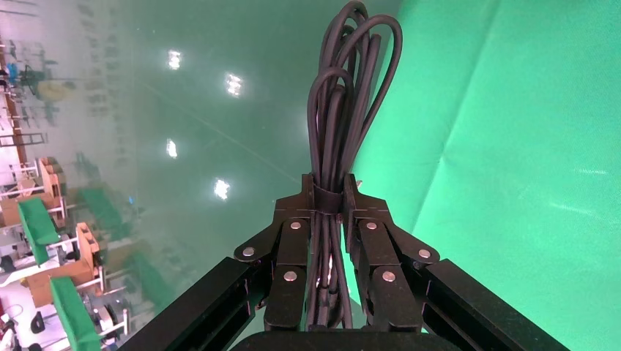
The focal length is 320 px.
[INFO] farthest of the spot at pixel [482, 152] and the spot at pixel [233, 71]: The spot at pixel [233, 71]
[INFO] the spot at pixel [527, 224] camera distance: 35.0 cm
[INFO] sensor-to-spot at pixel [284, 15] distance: 47.8 cm
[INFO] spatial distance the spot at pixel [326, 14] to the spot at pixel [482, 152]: 27.0 cm
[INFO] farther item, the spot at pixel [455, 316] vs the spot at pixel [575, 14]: The spot at pixel [575, 14]
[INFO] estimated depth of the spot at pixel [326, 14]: 43.2 cm
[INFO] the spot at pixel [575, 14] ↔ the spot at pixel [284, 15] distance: 35.3 cm
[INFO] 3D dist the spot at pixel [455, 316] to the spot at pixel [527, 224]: 32.6 cm
